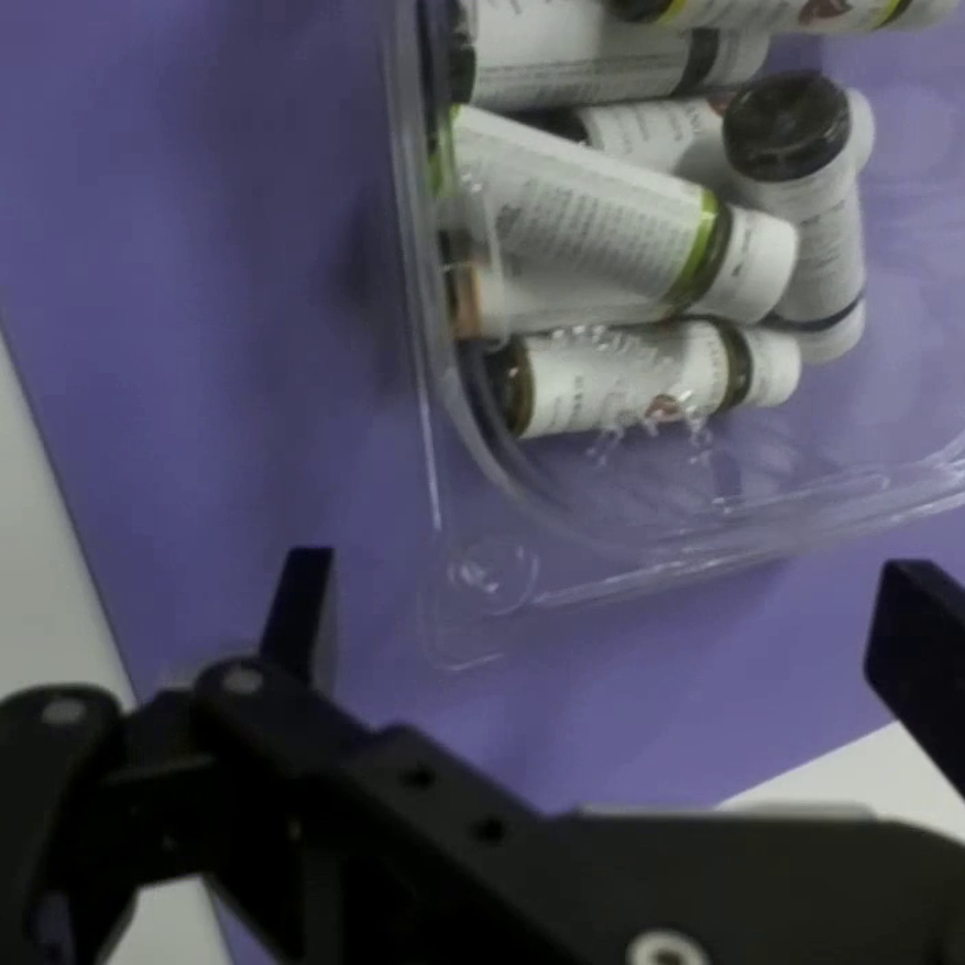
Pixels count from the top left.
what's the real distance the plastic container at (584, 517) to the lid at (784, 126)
I'd say 4.2 inches.
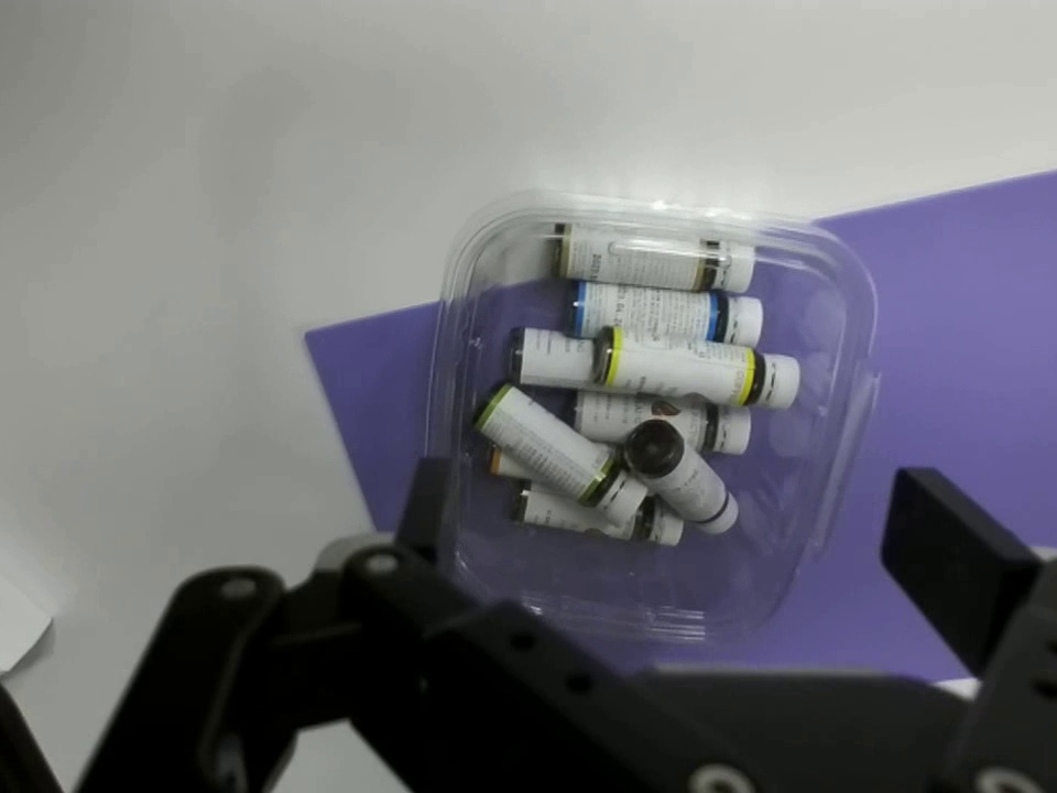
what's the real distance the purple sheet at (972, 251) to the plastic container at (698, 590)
I'd say 7.9 inches.
